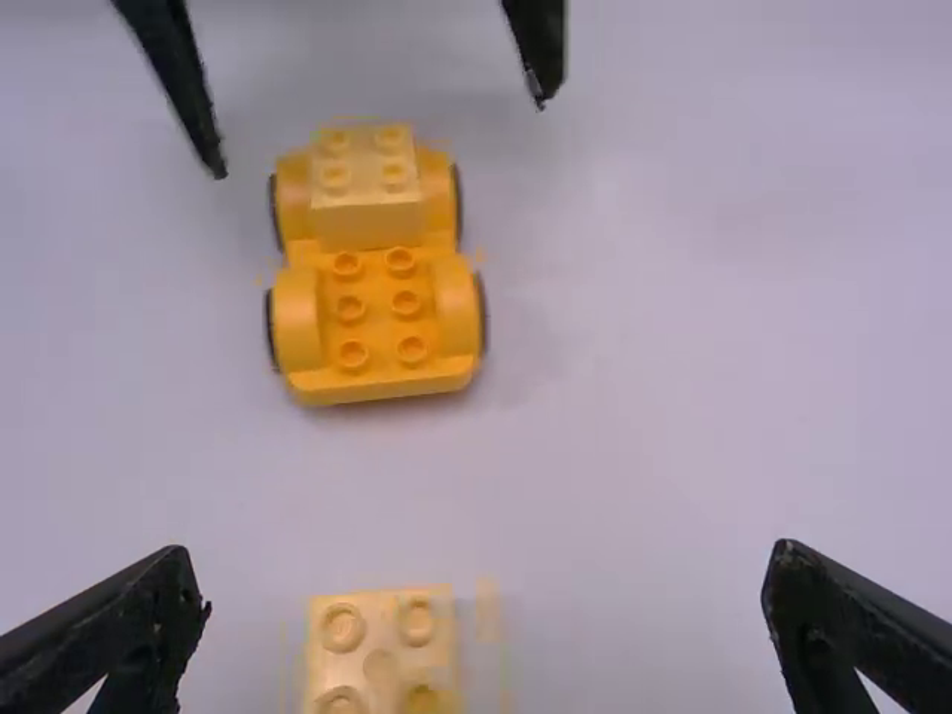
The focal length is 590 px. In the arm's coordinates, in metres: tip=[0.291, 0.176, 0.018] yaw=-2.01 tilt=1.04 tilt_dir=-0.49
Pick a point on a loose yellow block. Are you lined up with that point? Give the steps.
Loose yellow block: pixel (380, 661)
Where the gripper would land if lowered straight down: (461, 635)
Error right in the image ≈ -0.018 m
Error up in the image ≈ -0.009 m
Image right, in the arm's axes = (cos(yaw), sin(yaw)) = (cos(-2.01), sin(-2.01)) = (-0.425, -0.905)
Image up, in the arm's axes = (-sin(yaw), cos(yaw)) = (0.905, -0.425)
Move = error right × image right + error up × image up = -0.018 × (-0.425, -0.905) + (-0.009) × (0.905, -0.425) = (0.000, 0.020) m
Target = tip + move = (0.291, 0.176) + (0.000, 0.020) = (0.291, 0.196) m
Length of the move = √(0.000² + 0.020²) = 0.02000 m
Lined up (within 0.02 m)? 0.02000 ≥ 0.02, so no
